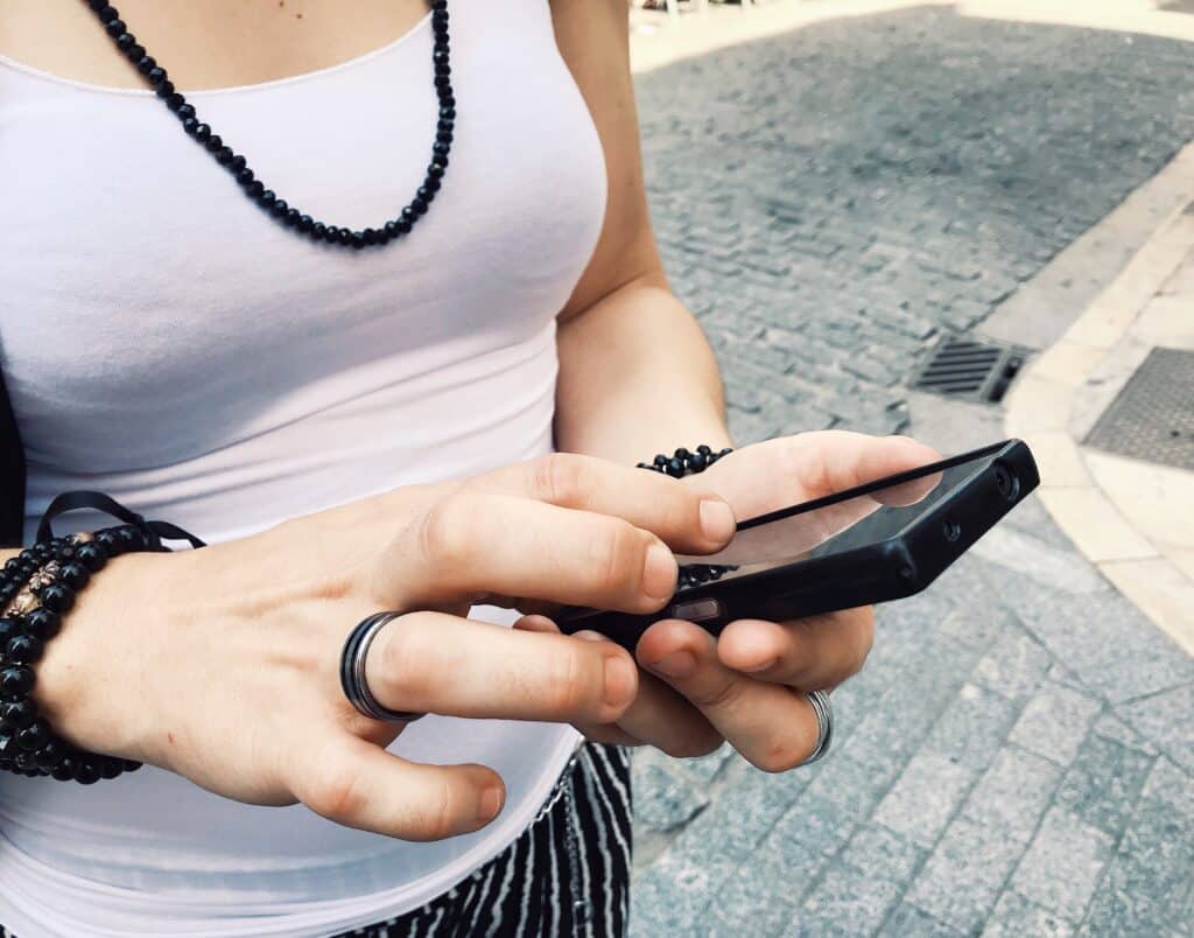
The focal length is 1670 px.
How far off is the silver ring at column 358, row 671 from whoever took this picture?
About 37 cm
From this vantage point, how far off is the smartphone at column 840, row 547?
About 40 cm
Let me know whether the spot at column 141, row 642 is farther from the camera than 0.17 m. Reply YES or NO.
YES
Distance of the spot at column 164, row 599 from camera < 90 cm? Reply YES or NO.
YES
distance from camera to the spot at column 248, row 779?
About 38 cm
